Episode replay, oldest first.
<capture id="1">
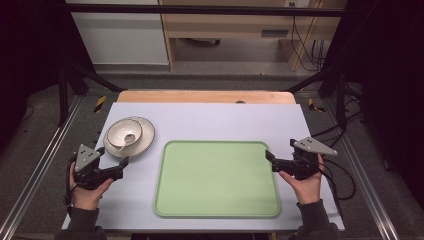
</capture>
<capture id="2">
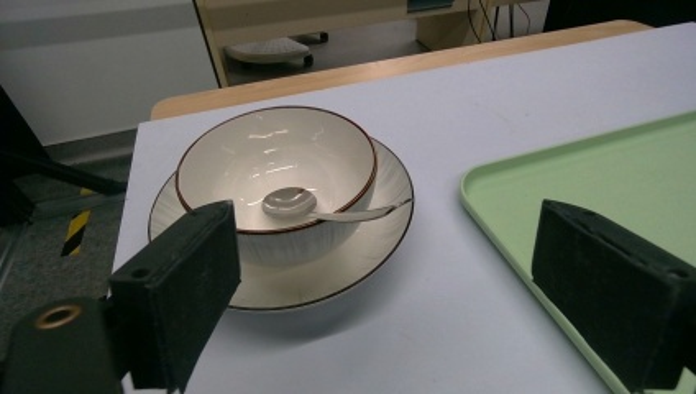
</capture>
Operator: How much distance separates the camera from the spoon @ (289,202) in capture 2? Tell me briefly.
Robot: Close to 9.4 inches.
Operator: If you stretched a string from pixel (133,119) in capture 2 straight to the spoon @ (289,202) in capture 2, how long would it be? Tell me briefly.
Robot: Roughly 50.6 inches.
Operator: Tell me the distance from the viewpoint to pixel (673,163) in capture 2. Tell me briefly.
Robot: 11.9 inches, roughly.
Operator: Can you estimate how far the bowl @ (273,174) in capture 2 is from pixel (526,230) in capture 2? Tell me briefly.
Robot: About 7.2 inches apart.
